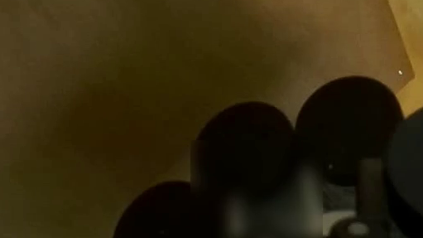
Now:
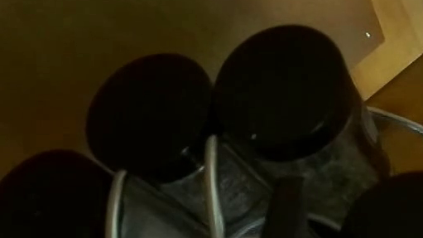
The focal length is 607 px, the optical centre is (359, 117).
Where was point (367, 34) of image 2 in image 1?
[400, 72]
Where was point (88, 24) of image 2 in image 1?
[173, 75]
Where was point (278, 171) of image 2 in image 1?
[347, 196]
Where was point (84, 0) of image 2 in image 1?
[172, 55]
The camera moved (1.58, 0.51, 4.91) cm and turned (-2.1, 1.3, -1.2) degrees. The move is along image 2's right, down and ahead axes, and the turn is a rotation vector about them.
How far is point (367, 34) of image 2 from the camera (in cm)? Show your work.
Match in image 1: (400, 72)
Lens distortion: small
With the camera's turn undone = (400, 72) rotated by (2.1, -1.3, 1.2) degrees = (387, 50)
Disparity in x = 387 − 367 = 20 px
Pixels from centre = 387 − 359 = 28 px
Depth = (focal length × move right − pixels from centre × move ahead) ÷ disparity = (607 × 1.58 − 28 × 4.91) ÷ 20 = (959.06 − 137.48) ÷ 20 = 821.58 ÷ 20 = 41.1 cm
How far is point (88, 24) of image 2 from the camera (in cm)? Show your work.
Match in image 1: (173, 75)
Lens distortion: small
With the camera's turn undone = (173, 75) rotated by (2.1, -1.3, 1.2) degrees = (158, 48)
Disparity in x = 158 − 88 = 70 px
Pixels from centre = 158 − 359 = -201 px
Depth = (focal length × move right − pixels from centre × move ahead) ÷ disparity = (607 × 1.58 − (-201) × 4.91) ÷ 70 = (959.06 − (-986.91)) ÷ 70 = 1945.97 ÷ 70 = 27.8 cm
